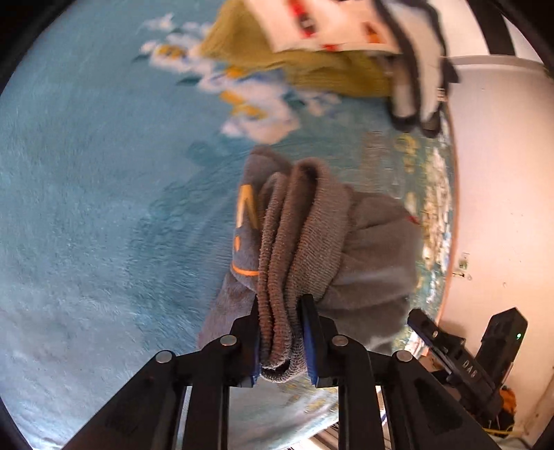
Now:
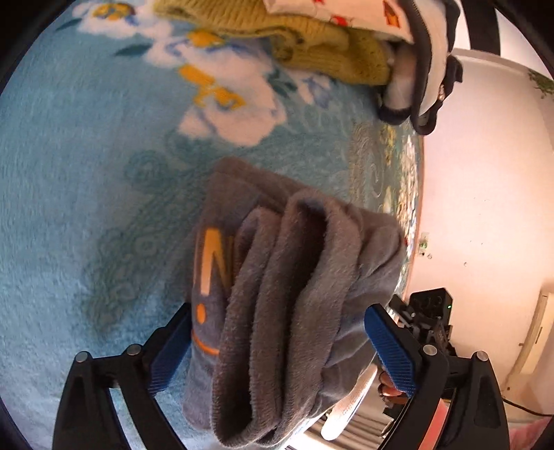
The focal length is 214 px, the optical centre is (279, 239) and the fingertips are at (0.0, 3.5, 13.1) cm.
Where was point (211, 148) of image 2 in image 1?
[243, 143]
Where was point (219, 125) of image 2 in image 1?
[248, 129]
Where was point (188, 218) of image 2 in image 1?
[226, 184]
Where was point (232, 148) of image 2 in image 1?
[258, 144]
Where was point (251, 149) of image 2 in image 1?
[273, 146]
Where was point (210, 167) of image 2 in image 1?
[242, 155]
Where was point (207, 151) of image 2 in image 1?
[240, 145]
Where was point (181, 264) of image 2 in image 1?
[217, 213]
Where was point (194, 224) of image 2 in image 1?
[230, 188]
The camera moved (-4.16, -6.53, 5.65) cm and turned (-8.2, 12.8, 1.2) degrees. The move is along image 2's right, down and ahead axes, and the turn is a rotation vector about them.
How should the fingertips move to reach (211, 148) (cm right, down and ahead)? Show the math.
Match in image 1: (243, 143)
Lens distortion: too large to triangulate
Estimated depth: about 11.2 cm
Right of the camera: about -4.0 cm
Down from the camera: about -5.3 cm
Offset = (right, down, depth) - fingertips = (-4.0, -5.3, 11.2) - (0.0, 3.5, 13.1) = (-4.0, -8.8, -1.9) cm
Is that point where the fingertips would close? no
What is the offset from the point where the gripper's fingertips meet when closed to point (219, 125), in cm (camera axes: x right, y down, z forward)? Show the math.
Match in image 1: (248, 129)
Lens distortion: too large to triangulate
Estimated depth: about 11.1 cm
Right of the camera: about -3.6 cm
Down from the camera: about -6.9 cm
Offset = (right, down, depth) - fingertips = (-3.6, -6.9, 11.1) - (0.0, 3.5, 13.1) = (-3.6, -10.4, -2.0) cm
Is that point where the fingertips would close? no
